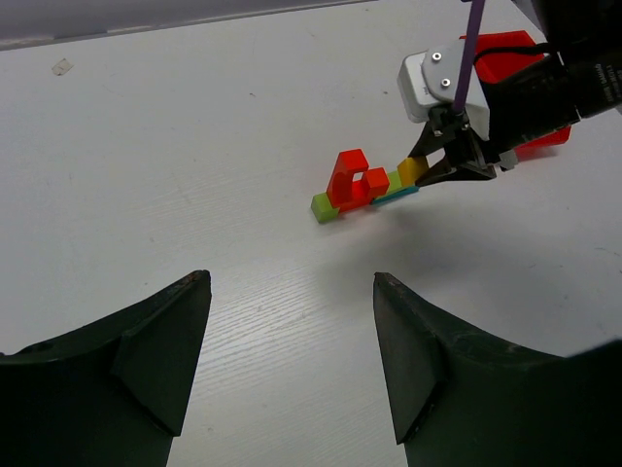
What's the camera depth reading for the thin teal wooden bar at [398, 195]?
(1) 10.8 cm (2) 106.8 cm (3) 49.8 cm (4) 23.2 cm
3
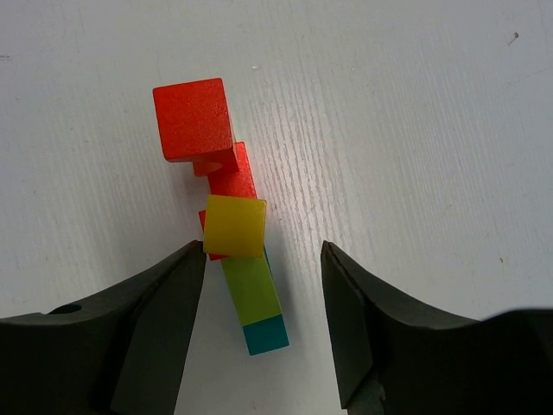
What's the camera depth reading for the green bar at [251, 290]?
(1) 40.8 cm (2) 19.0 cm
2
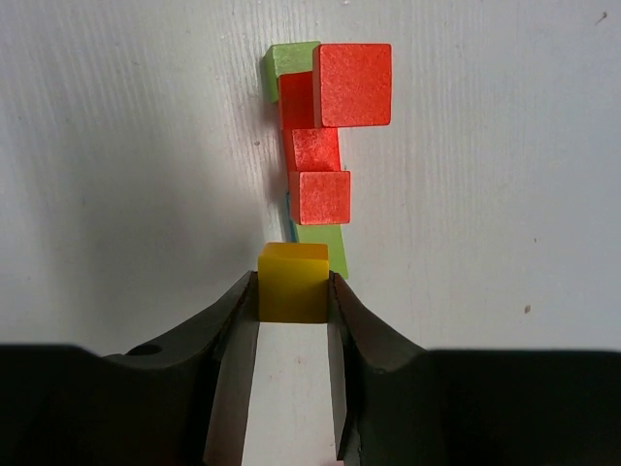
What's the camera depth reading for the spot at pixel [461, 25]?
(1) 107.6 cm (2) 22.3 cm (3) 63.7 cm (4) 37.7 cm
2
